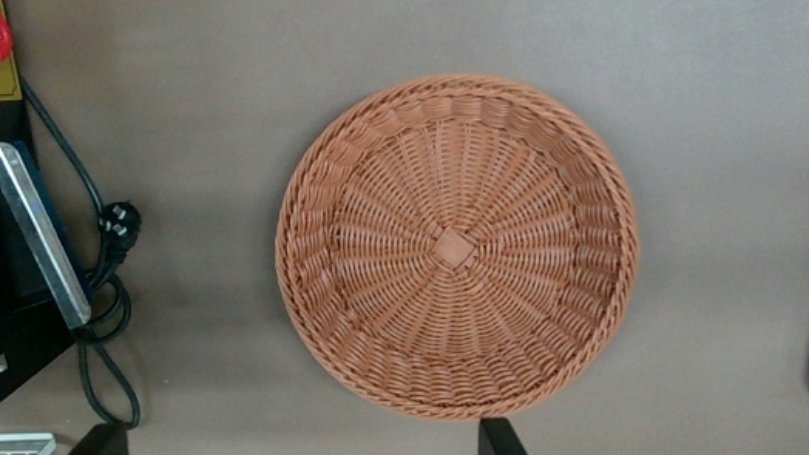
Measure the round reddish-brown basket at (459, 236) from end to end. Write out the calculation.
Physical size ≈ 29.2 cm
Endpoints: (277, 246), (638, 246)
Size in the image = 638 − 277 = 361 px
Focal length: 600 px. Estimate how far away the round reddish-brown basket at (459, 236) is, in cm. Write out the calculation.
Distance from the camera = focal length × physical size ÷ size in the image = 600 × 29.2 ÷ 361 = 48.5 cm
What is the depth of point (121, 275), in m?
0.564
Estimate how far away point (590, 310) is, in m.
0.508
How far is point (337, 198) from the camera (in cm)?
51.7
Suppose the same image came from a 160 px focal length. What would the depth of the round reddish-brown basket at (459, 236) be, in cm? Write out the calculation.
Distance from the camera = focal length × physical size ÷ size in the image = 160 × 29.2 ÷ 361 = 12.9 cm
